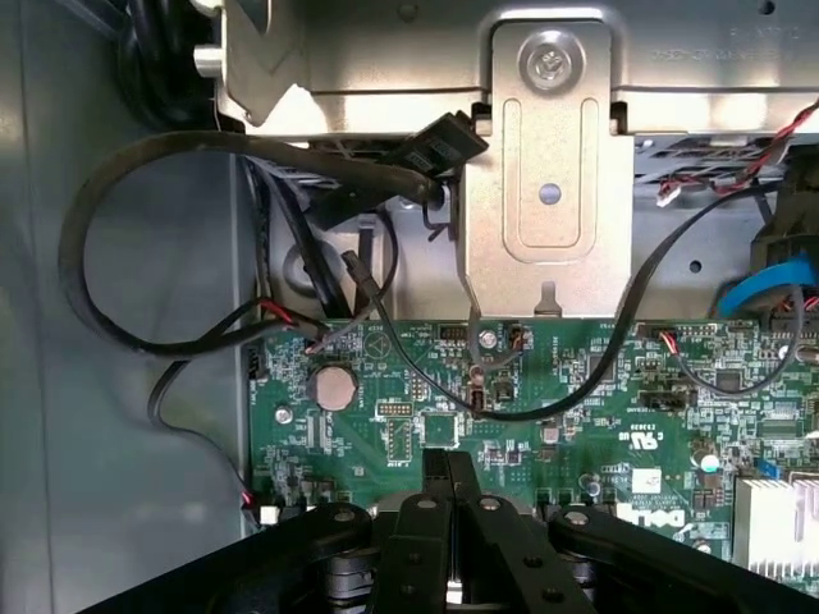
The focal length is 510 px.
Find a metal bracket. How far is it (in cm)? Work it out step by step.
Position in the image: (547, 195)
Endpoints: (467, 167), (632, 172)
Apparent size = sqrt((632 - 467)**2 + (172 - 167)**2) = 165 px
True size ~ 4.8 cm
Distance = focal length * true size / apparent size = 510 * 4.8 / 165 = 14.8 cm
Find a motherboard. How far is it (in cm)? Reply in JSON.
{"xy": [658, 448], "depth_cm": 23.1}
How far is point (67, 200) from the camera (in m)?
0.119
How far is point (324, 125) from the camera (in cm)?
14.9
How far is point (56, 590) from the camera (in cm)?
11.6
